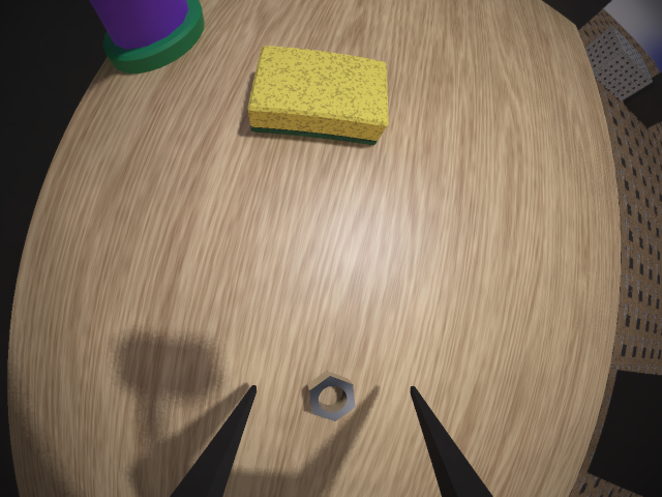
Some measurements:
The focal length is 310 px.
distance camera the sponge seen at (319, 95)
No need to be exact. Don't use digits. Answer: eighteen centimetres
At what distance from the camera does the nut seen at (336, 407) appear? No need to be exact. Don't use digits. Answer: seventeen centimetres
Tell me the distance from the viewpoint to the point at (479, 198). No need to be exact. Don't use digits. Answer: twenty-two centimetres
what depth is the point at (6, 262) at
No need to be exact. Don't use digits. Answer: thirty-one centimetres
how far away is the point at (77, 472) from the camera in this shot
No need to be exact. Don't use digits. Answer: fourteen centimetres
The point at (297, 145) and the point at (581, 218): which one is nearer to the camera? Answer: the point at (297, 145)
